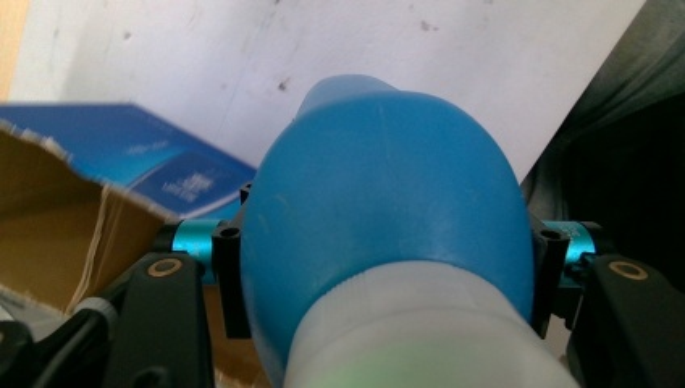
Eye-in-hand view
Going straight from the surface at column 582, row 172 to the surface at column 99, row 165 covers 50.6 centimetres.
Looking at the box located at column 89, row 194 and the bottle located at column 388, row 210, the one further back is the box.
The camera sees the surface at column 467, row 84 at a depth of 33.5 centimetres.
